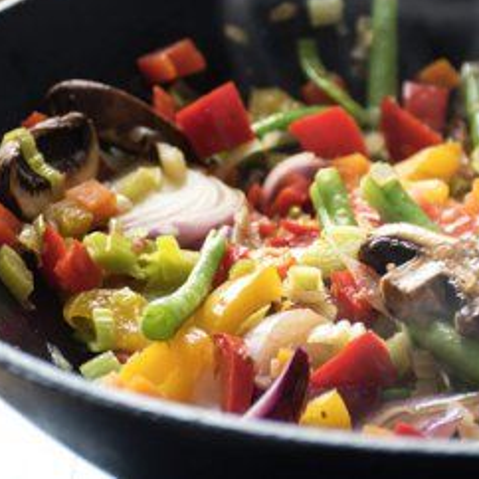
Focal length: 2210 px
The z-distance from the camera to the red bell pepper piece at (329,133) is 67 cm.
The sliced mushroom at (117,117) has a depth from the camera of 64 cm.
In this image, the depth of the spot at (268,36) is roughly 70 cm.
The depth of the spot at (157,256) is 60 cm.
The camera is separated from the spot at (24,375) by 47 cm.
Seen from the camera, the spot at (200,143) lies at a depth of 66 cm.
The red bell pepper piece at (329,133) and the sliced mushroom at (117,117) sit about 7 cm from each other.
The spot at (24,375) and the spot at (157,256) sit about 13 cm from each other.
